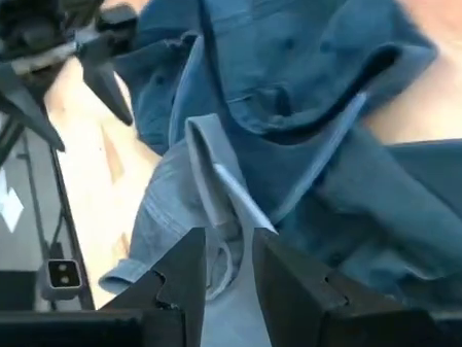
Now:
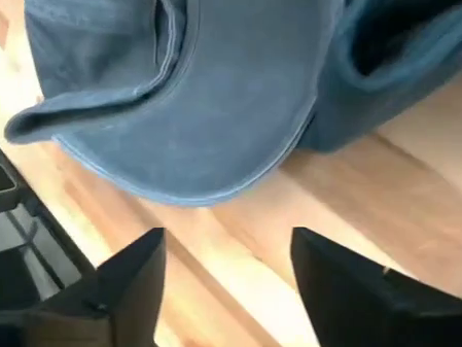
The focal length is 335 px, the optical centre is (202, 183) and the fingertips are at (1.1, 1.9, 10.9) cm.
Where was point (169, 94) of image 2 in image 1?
[224, 302]
